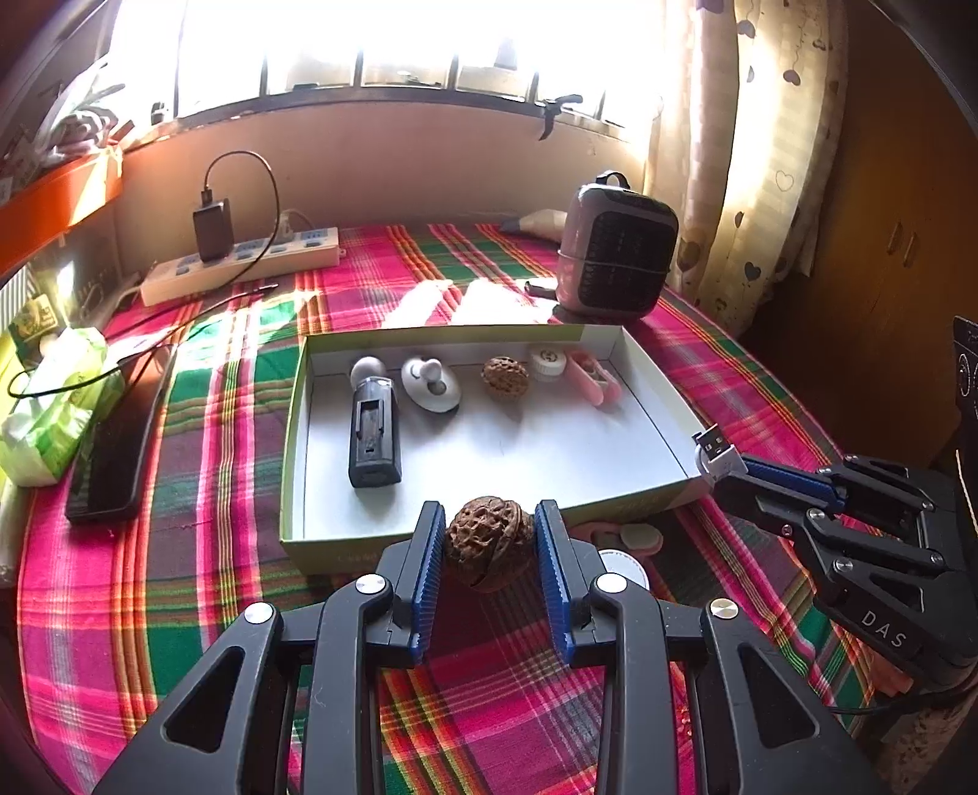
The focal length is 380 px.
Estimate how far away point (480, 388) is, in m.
0.258
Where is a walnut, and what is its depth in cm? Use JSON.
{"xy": [490, 536], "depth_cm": 10.4}
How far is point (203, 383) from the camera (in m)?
0.221
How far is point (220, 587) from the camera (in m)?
0.134
